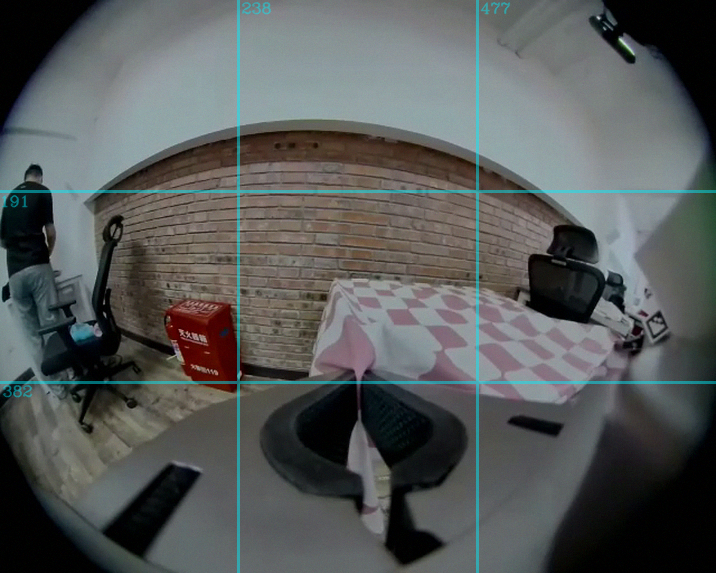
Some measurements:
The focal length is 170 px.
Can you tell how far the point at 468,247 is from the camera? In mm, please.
890 millimeters
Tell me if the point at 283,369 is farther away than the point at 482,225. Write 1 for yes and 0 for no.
1
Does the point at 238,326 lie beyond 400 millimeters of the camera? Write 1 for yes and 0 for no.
1
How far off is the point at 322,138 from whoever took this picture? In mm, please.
675 millimeters
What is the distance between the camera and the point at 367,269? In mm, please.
877 millimeters
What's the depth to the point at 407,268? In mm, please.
893 millimeters
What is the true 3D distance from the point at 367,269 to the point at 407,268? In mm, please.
221 millimeters
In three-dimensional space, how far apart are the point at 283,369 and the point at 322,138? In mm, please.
1370 millimeters
